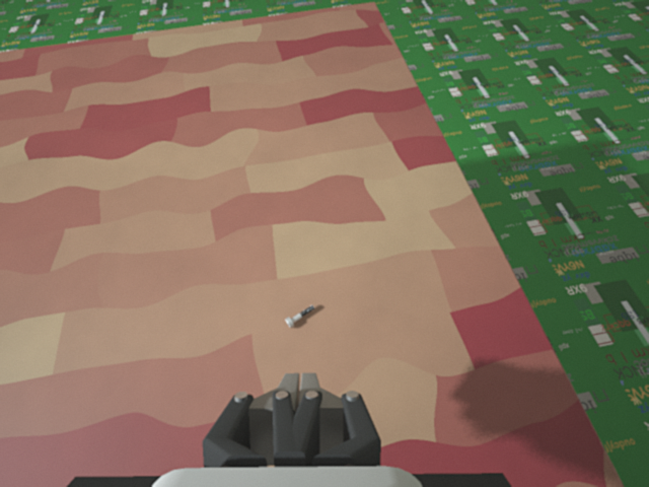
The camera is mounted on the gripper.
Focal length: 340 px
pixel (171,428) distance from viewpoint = 0.213 meters
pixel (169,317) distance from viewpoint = 0.250 meters
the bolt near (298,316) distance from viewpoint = 0.241 meters
